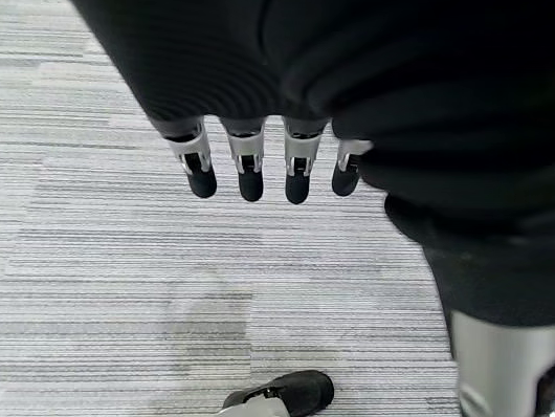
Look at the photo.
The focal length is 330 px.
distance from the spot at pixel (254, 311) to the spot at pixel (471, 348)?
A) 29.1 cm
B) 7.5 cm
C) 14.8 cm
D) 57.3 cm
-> D) 57.3 cm
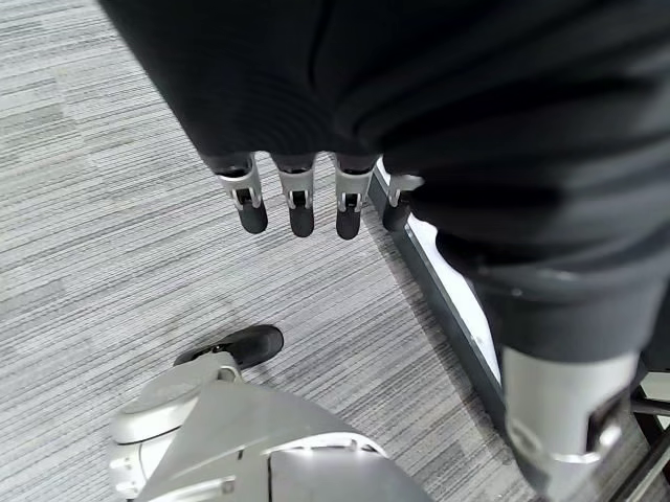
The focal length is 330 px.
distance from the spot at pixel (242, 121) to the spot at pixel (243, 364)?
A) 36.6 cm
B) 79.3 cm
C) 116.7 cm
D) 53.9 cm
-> D) 53.9 cm
